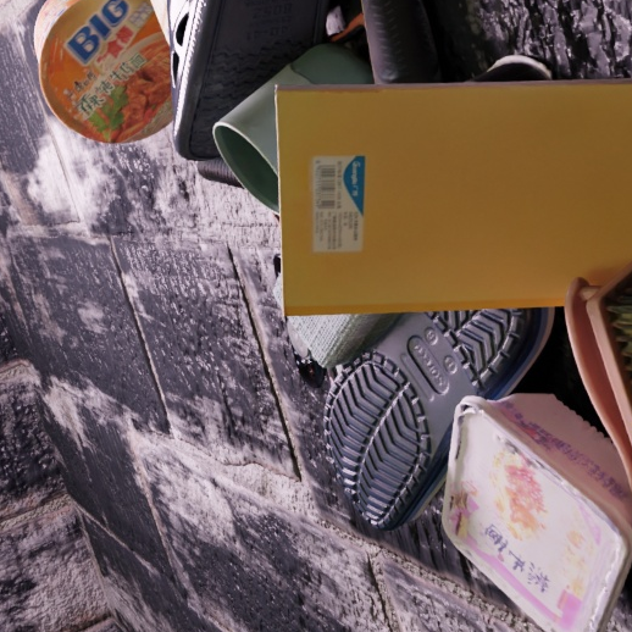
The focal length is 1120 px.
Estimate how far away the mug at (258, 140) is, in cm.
79.9
